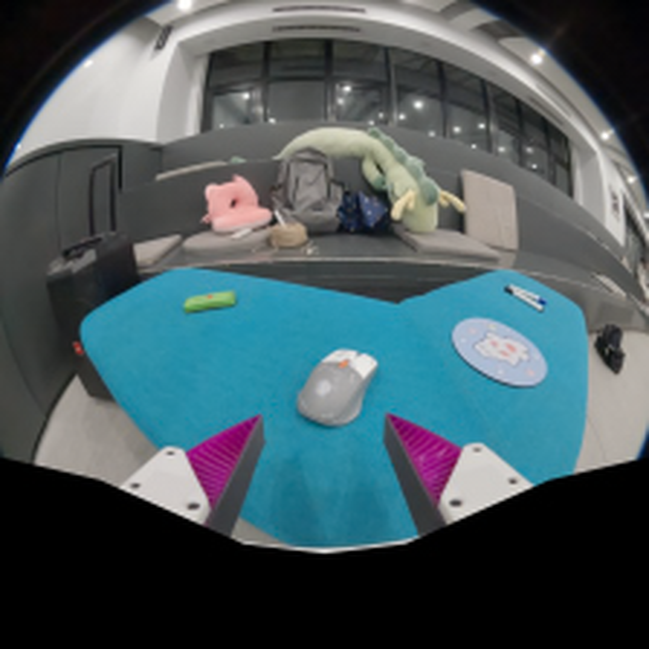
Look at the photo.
the grey computer mouse near <334, 392> span across: 6.2 cm.
the green plush toy near <389, 166> depth estimate: 102.8 cm.
